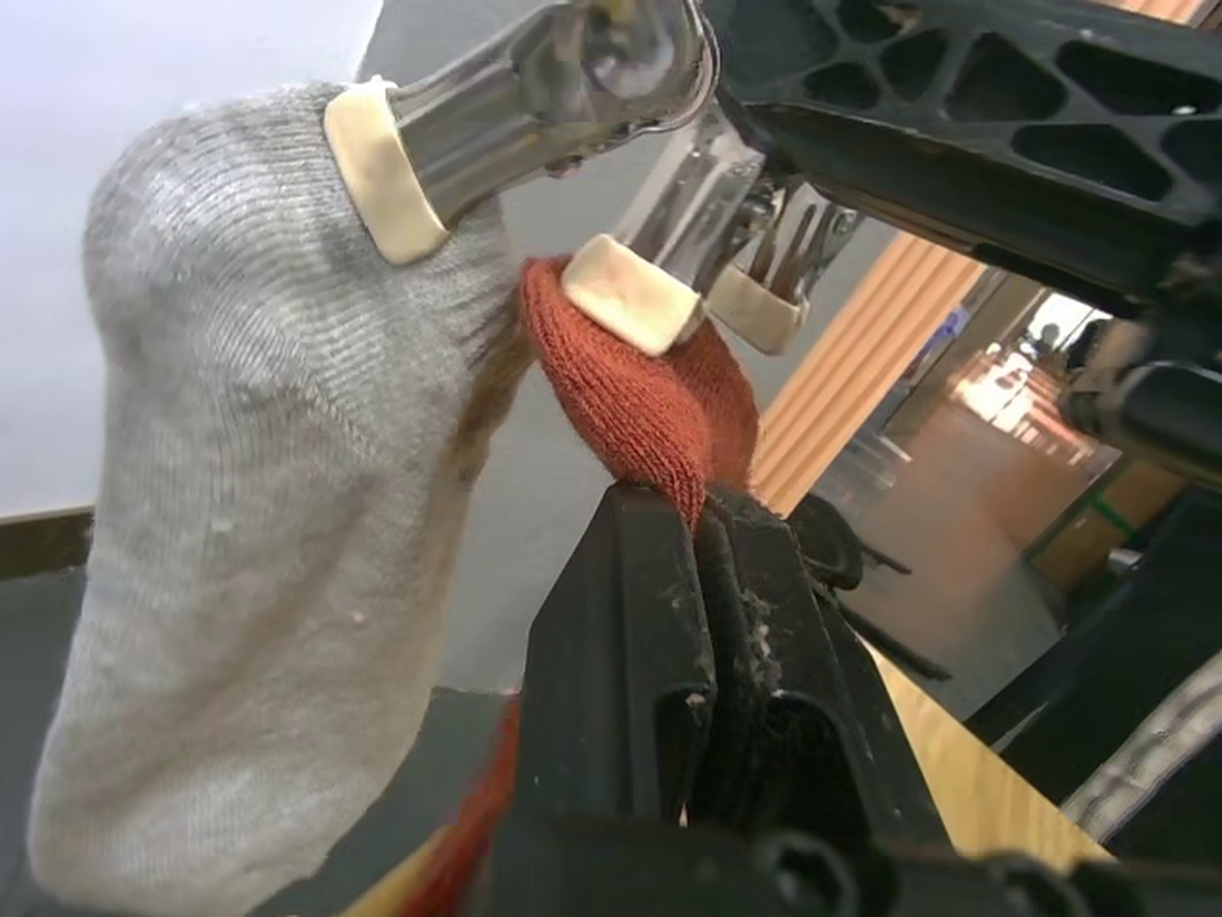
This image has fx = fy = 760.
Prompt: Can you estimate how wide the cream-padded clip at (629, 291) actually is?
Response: 0.4 in

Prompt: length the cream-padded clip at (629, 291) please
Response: 0.7 in

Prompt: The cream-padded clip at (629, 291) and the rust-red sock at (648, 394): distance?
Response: 0.6 in

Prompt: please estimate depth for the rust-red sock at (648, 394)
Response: 3.7 in

